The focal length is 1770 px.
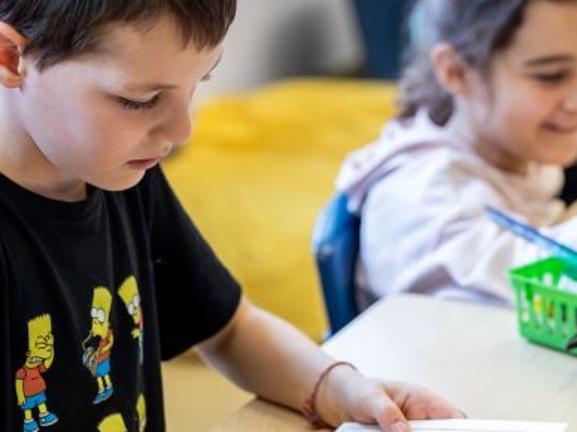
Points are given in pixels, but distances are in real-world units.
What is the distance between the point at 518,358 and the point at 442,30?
61cm

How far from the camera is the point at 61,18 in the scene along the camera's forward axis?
1.18 metres

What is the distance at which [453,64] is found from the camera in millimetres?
1971

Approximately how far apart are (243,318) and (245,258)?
1806 millimetres

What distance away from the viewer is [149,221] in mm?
1452

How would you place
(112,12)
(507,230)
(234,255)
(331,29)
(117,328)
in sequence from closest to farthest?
1. (112,12)
2. (117,328)
3. (507,230)
4. (234,255)
5. (331,29)

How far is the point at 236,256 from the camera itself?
10.9 ft

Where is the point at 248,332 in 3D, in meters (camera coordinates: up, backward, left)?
(-0.10, -1.49, 0.03)

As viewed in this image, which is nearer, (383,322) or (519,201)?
(383,322)

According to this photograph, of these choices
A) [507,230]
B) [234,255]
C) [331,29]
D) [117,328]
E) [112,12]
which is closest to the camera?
[112,12]

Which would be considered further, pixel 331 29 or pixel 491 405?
pixel 331 29

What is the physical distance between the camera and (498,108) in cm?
195

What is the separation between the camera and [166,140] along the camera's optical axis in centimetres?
123

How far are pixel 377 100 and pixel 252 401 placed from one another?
2455 mm

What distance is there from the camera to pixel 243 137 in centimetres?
378

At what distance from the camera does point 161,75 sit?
46.8 inches

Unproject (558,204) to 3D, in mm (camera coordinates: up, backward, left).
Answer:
(13, -2006, -308)

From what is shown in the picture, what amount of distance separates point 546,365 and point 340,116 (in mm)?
2369

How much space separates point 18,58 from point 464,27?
0.85 meters

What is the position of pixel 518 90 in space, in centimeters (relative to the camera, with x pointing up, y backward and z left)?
(14, -194, -25)

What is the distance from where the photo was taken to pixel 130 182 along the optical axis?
125 cm

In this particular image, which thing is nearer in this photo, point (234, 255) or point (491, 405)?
point (491, 405)

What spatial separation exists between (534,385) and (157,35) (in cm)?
46
